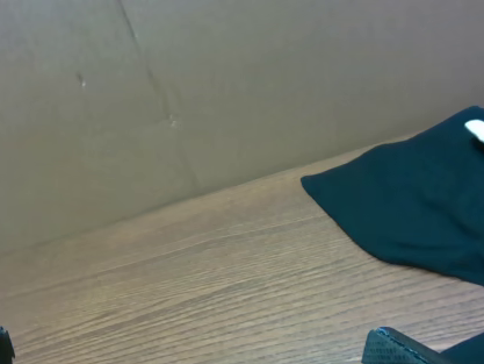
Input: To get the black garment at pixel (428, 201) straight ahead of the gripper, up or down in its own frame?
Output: down
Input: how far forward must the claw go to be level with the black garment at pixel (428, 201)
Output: 293 mm
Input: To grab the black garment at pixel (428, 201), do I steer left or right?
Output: right
